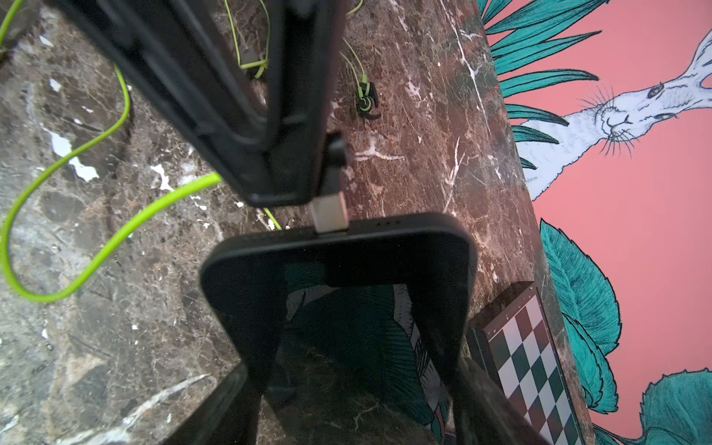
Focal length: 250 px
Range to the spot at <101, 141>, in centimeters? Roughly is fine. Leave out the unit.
16
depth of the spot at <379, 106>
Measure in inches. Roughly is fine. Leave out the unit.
11
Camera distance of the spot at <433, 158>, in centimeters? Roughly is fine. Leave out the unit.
32
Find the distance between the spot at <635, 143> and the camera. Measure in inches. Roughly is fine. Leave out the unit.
14
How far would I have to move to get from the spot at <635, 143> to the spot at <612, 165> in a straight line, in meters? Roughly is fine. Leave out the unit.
0.03
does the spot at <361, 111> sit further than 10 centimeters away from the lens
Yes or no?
Yes.
